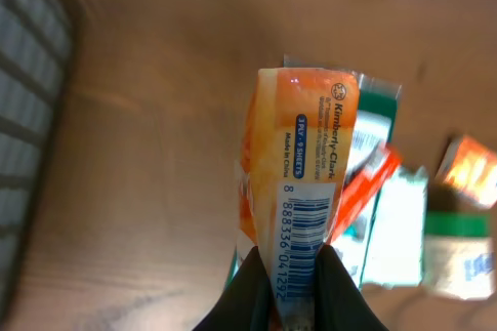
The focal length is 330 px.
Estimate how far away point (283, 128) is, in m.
0.072
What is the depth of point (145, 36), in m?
0.359
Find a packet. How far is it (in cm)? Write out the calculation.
Pixel: (304, 101)
Edge pixels: (270, 282), (310, 69)
Apparent size = √((310 - 270)² + (282 - 69)²) = 217 px
Physical size ≈ 5.0 cm
Depth = focal length × physical size / apparent size = 330 × 5.0 / 217 = 7.6 cm
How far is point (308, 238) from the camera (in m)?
0.076
